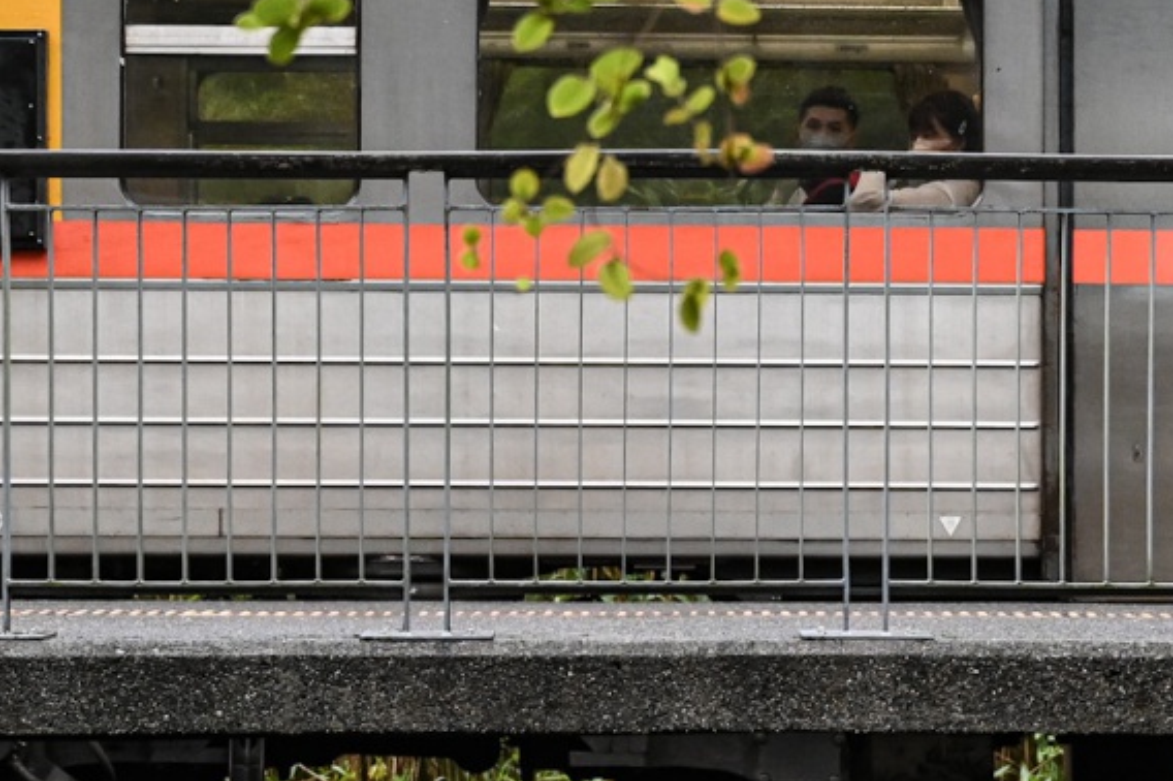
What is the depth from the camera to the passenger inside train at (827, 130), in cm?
1053.1
